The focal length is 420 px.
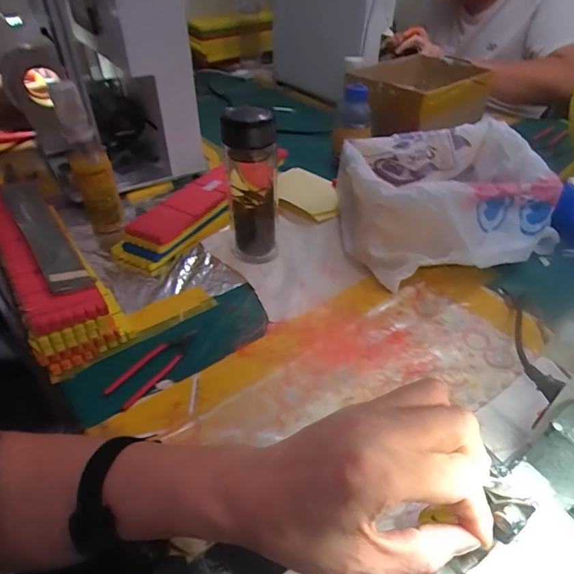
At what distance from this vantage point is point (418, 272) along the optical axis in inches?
23.54

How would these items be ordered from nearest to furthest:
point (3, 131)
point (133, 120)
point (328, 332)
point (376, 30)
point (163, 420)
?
point (163, 420), point (328, 332), point (133, 120), point (376, 30), point (3, 131)

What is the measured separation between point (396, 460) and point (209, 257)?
501 mm

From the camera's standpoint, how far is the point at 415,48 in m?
1.27

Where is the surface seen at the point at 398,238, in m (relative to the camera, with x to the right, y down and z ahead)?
(0.141, -0.062, 0.529)

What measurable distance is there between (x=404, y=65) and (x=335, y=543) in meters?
1.18

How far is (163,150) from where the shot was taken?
39.10 inches

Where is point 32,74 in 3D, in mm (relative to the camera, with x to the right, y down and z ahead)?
(-685, -574, 1164)

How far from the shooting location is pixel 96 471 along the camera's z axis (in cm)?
30.4

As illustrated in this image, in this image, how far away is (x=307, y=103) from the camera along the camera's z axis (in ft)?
4.59

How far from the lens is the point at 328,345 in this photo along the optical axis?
1.614 feet

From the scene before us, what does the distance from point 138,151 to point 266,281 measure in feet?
2.04

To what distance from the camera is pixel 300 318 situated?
1.739 ft

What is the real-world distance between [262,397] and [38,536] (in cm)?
21.5

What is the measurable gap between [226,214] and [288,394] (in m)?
0.38

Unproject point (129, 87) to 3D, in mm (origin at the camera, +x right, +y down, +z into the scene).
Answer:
(-345, -437, 938)

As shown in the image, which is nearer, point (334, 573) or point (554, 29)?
point (334, 573)

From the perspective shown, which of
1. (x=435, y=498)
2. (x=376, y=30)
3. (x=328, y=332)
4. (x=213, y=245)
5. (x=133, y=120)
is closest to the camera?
(x=435, y=498)

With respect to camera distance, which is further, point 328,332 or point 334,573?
point 328,332

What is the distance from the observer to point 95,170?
72.9 centimetres

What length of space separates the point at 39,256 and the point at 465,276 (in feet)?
1.91

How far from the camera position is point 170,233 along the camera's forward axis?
0.64 metres
